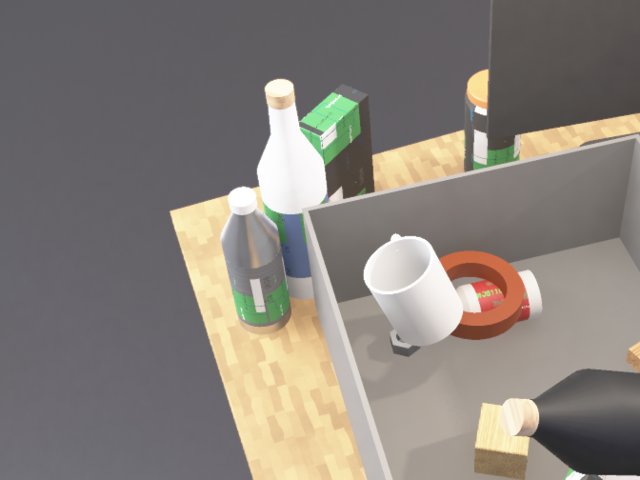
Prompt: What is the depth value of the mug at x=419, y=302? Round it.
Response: 4 feet.

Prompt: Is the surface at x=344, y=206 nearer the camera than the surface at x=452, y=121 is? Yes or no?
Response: Yes.

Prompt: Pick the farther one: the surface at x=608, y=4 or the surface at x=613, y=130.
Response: The surface at x=613, y=130.

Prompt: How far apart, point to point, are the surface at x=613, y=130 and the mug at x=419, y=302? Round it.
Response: 2 feet.

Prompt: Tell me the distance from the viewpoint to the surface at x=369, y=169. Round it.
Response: 5 feet.

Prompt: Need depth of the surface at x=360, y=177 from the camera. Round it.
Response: 5 feet.

